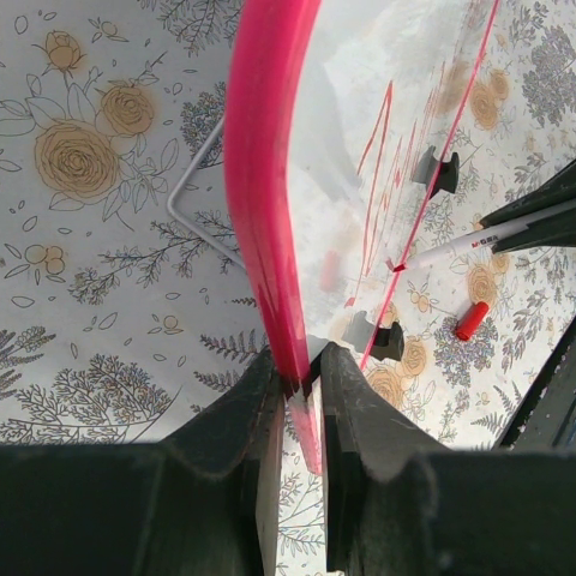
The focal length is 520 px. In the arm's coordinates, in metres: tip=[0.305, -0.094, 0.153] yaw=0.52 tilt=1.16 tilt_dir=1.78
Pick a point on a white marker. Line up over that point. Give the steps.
White marker: at (484, 237)
Going straight down, the gripper lands at: (148, 372)
Offset right in the image ≈ 0.147 m
Offset up in the image ≈ 0.074 m
Image right, in the arm's axes = (cos(yaw), sin(yaw)) = (cos(0.52), sin(0.52)) = (0.868, 0.497)
Image up, in the arm's axes = (-sin(yaw), cos(yaw)) = (-0.497, 0.868)
Move = offset right × image right + offset up × image up = 0.147 × (0.868, 0.497) + 0.074 × (-0.497, 0.868) = (0.091, 0.137) m
Target = tip + move = (0.305, -0.094) + (0.091, 0.137) = (0.396, 0.043) m
Length of the move = √(0.091² + 0.137²) = 0.164 m
Lined up to begin with (within 0.02 m)? 0.164 ≥ 0.02, so no
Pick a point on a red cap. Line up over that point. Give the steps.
Red cap: at (473, 318)
Going straight down, the gripper lands at: (148, 372)
Offset right in the image ≈ 0.260 m
Offset up in the image ≈ 0.049 m
Image right, in the arm's axes = (cos(yaw), sin(yaw)) = (cos(0.52), sin(0.52)) = (0.868, 0.497)
Image up, in the arm's axes = (-sin(yaw), cos(yaw)) = (-0.497, 0.868)
Move = offset right × image right + offset up × image up = 0.260 × (0.868, 0.497) + 0.049 × (-0.497, 0.868) = (0.201, 0.172) m
Target = tip + move = (0.305, -0.094) + (0.201, 0.172) = (0.506, 0.078) m
Length of the move = √(0.201² + 0.172²) = 0.265 m
Lined up to begin with (within 0.02 m)? 0.265 ≥ 0.02, so no
